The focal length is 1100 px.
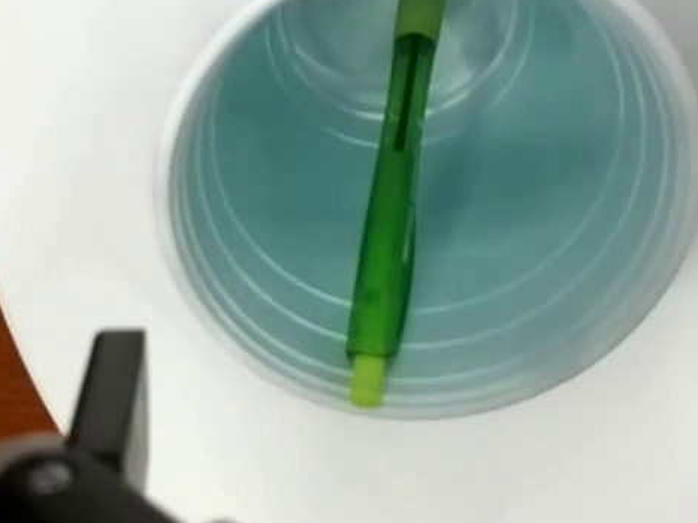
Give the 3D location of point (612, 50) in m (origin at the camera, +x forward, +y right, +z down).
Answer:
(0.220, 0.051, -0.041)

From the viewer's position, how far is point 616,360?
13.81 inches

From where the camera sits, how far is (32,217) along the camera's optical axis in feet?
1.047

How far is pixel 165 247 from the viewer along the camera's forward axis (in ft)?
0.644

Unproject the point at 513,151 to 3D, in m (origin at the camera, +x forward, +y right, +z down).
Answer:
(0.268, 0.039, -0.026)

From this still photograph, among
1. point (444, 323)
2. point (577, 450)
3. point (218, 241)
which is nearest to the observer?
point (218, 241)

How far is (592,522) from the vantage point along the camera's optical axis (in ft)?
1.269

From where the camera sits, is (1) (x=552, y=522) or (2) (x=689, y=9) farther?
(1) (x=552, y=522)

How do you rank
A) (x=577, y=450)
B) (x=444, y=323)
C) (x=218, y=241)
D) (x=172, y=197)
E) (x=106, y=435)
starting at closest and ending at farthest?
(x=106, y=435), (x=172, y=197), (x=218, y=241), (x=444, y=323), (x=577, y=450)

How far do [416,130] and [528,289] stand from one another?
0.139ft

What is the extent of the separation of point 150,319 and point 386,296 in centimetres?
13.8

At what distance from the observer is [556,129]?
255 mm

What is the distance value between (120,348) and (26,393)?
1.102 m

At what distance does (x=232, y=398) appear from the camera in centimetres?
35.9

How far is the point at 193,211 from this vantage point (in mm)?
205

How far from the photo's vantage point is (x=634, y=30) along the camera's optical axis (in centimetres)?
18.3

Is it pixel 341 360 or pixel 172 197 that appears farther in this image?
pixel 341 360

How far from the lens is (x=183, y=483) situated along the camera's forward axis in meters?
0.379

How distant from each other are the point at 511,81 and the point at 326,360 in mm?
95

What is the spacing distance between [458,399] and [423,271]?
0.042 meters

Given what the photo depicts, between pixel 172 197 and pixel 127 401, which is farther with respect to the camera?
pixel 172 197

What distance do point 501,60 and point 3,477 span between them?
199mm

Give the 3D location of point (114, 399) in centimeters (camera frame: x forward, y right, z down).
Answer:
(13.2, -2.9, 1.7)
